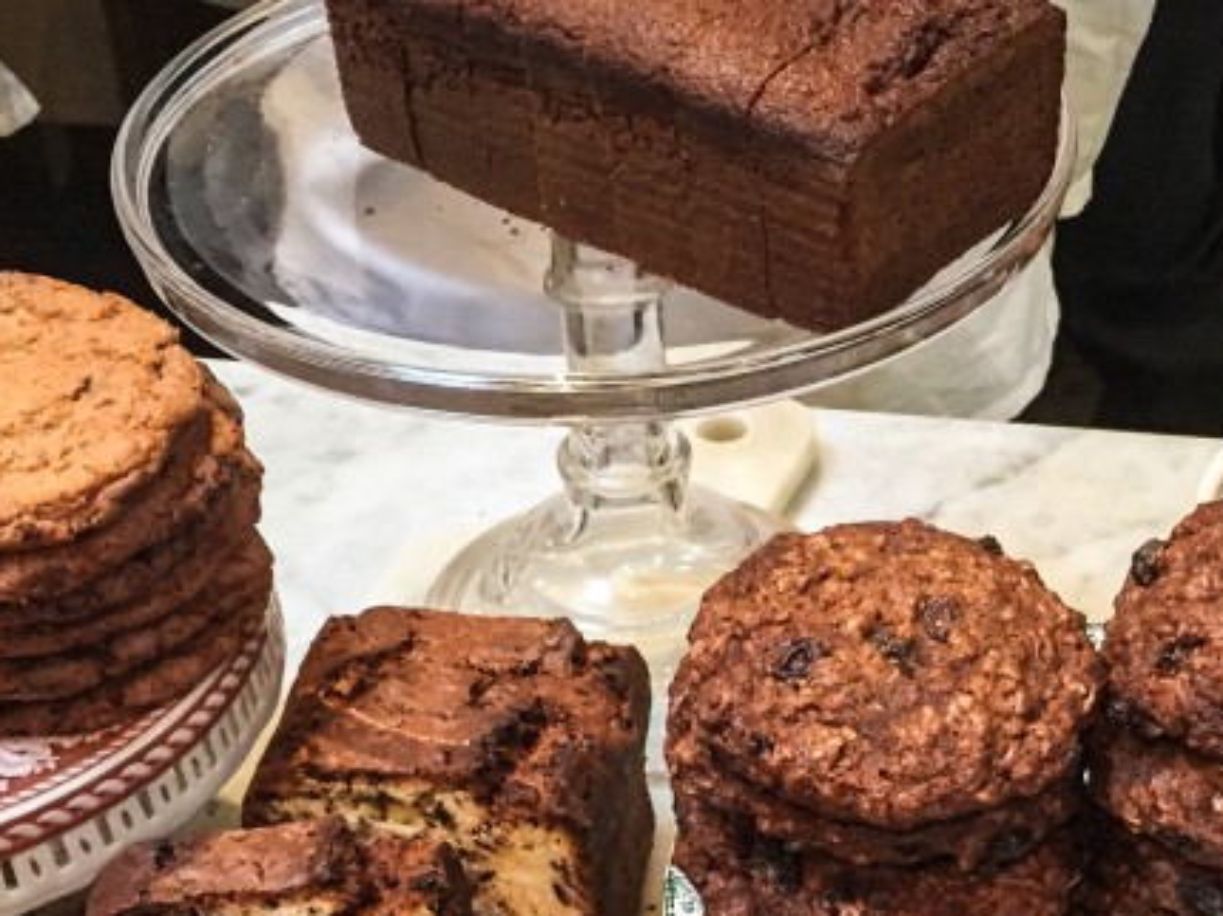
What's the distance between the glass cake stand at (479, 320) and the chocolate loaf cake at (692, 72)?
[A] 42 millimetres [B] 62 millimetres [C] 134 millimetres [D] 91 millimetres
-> [C]
